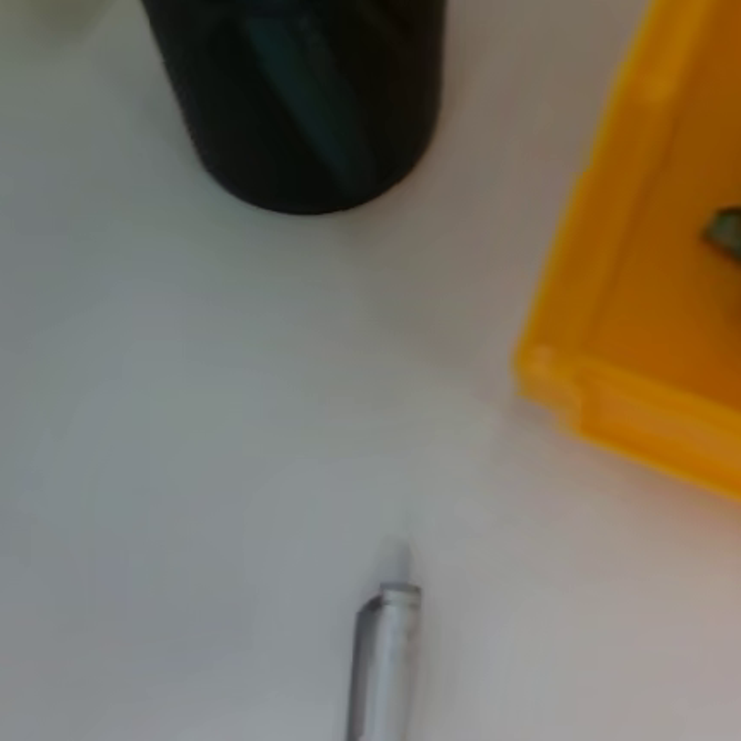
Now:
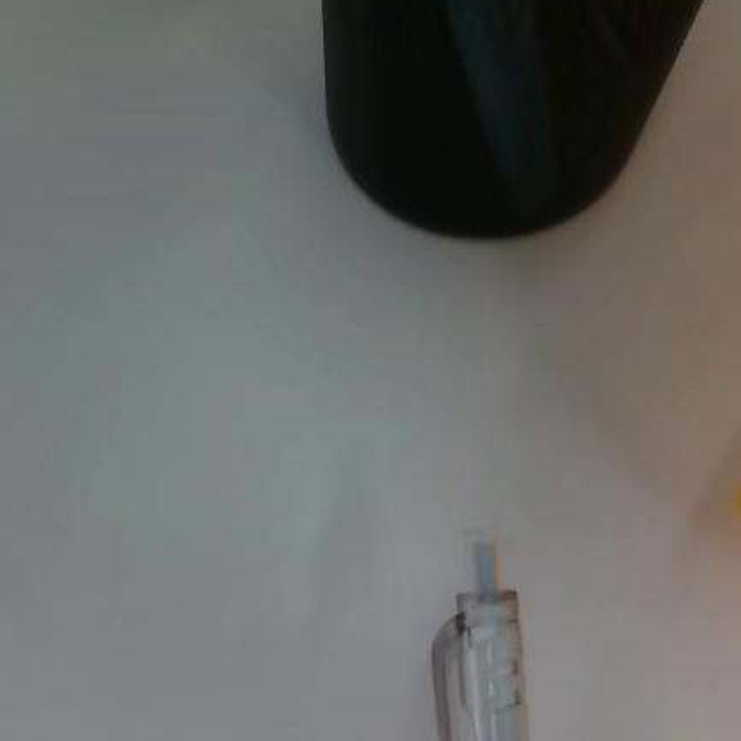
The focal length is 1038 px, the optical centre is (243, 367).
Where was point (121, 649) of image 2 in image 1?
[63, 582]
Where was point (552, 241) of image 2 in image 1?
[380, 214]
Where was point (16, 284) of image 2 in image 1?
out of view
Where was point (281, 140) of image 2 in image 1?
[155, 155]
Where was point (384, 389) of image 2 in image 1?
[256, 349]
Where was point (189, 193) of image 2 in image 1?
[84, 208]
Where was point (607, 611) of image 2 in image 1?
[445, 501]
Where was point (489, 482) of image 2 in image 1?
[345, 412]
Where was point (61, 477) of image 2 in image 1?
[1, 452]
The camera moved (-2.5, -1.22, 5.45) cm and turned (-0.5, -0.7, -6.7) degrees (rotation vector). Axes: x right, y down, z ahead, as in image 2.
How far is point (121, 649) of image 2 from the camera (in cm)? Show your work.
Match in image 1: (63, 582)
Lens distortion: small
Corrected for the turn = (63, 582) rotated by (0.5, 0.7, 6.7) degrees = (53, 551)
Shift in y = 551 - 649 = -98 px
Pixels from centre = 551 - 367 = 184 px
Depth = (focal length × move down - pixels from centre × move ahead) / shift = (1038 × (-1.22) - 184 × 5.45) / (-98) = (-1266.36 - 1002.8) / (-98) = -2269.16 / (-98) = 23.2 cm
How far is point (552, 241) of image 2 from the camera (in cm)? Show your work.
Match in image 1: (380, 214)
Lens distortion: small
Corrected for the turn = (380, 214) rotated by (0.5, 0.7, 6.7) degrees = (411, 222)
Shift in x = 411 - 552 = -141 px
Pixels from centre = 411 - 243 = 168 px
Depth = (focal length × move right - pixels from centre × move ahead) / shift = (1038 × (-2.5) - 168 × 5.45) / (-141) = (-2595 - 915.6) / (-141) = -3510.6 / (-141) = 24.9 cm
